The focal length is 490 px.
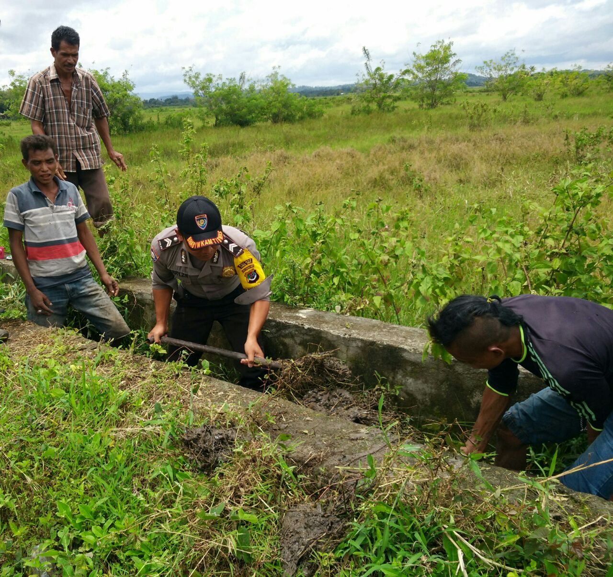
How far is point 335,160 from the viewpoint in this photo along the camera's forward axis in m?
8.85

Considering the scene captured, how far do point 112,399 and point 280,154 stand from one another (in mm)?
8100

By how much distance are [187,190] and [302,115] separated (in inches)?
513

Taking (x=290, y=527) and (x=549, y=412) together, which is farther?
(x=549, y=412)

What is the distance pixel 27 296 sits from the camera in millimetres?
3439

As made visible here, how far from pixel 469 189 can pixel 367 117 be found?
430 inches

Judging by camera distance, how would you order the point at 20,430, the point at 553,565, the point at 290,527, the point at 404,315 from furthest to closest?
the point at 404,315 > the point at 20,430 > the point at 290,527 > the point at 553,565

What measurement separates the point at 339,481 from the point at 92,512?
0.94 meters

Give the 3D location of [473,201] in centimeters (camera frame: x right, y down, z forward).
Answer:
(199, -103, 580)

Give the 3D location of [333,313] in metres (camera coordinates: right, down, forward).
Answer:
(0.18, 0.16, 3.22)

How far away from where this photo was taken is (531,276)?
2994 millimetres

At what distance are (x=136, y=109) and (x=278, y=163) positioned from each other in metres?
8.80

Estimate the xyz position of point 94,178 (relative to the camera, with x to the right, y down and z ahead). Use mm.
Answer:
(-1938, -998, 4445)

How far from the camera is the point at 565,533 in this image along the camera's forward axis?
1.49 m

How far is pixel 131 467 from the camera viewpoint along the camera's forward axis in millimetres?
2004

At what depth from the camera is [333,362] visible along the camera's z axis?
9.50ft

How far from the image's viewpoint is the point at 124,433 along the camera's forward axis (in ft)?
6.99

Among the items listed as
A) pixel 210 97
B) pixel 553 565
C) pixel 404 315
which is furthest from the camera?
pixel 210 97

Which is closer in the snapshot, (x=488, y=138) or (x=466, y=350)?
(x=466, y=350)

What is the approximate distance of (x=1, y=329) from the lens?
122 inches

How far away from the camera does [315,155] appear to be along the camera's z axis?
9641mm

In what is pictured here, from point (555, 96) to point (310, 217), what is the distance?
69.7 feet

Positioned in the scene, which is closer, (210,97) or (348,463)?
(348,463)
